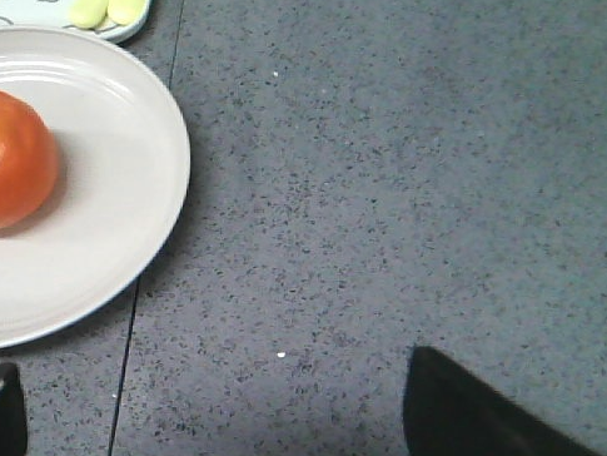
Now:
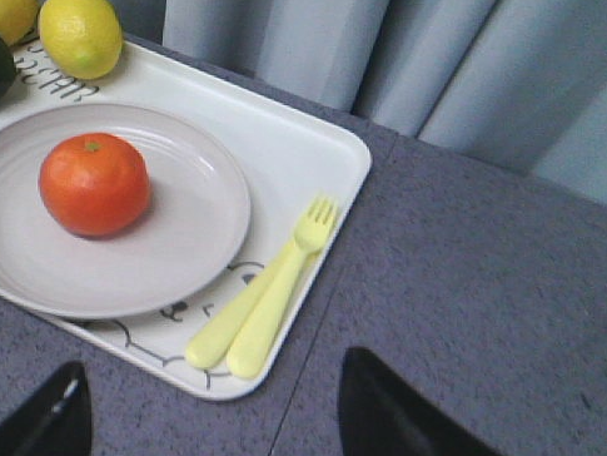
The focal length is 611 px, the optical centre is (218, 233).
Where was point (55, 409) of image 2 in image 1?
on the gripper
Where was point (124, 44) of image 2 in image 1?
out of view
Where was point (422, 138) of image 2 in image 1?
out of view
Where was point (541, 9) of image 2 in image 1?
out of view
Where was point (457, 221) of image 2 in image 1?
out of view
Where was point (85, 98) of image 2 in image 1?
out of view
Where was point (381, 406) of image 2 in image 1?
on the gripper
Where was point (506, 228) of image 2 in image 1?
out of view
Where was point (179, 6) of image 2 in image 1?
out of view
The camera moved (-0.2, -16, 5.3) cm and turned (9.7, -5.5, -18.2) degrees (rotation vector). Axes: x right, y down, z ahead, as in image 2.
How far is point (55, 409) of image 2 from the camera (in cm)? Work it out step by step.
In image 1: it moves with the camera, so can't triangulate
Depth ~ 9.3 cm
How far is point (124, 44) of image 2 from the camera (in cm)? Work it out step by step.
In image 1: out of view, so can't triangulate
Depth ~ 54.7 cm
